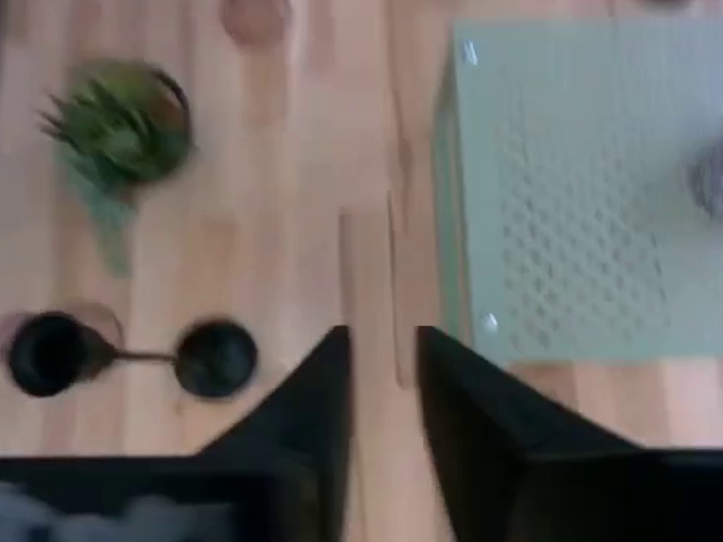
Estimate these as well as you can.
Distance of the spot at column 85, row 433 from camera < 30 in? Yes.
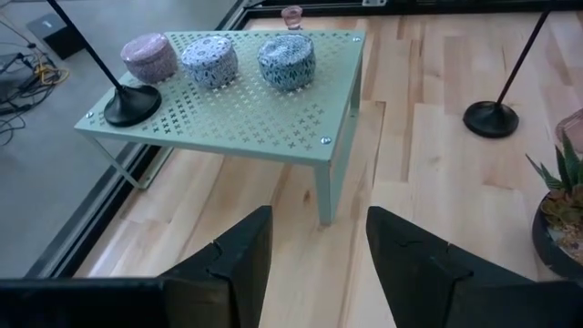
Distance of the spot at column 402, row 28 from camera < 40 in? Yes.
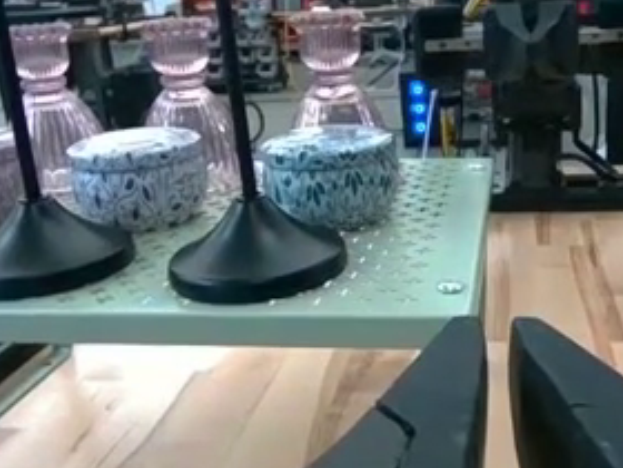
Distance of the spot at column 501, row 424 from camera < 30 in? Yes.
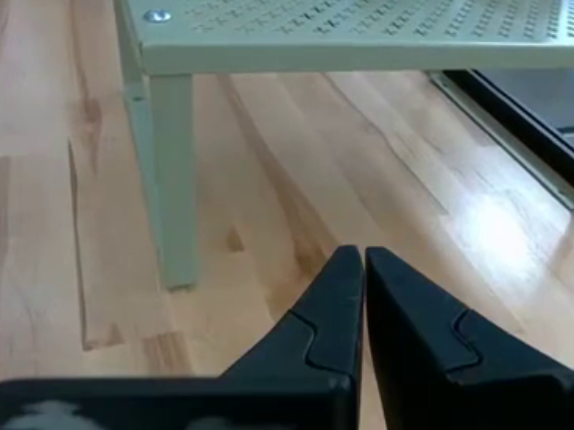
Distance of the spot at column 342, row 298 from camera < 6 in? Yes.
